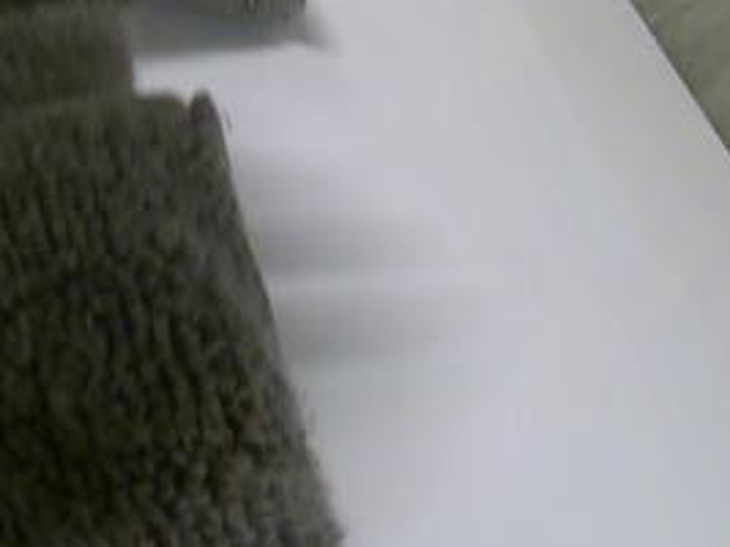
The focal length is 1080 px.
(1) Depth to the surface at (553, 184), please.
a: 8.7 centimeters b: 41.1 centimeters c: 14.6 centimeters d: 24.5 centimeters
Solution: b
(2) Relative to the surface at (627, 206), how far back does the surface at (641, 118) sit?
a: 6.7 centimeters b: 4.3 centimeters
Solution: a
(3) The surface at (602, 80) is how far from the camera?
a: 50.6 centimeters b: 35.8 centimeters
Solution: a
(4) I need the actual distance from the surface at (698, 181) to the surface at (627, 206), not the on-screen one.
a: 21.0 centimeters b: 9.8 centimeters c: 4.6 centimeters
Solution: b
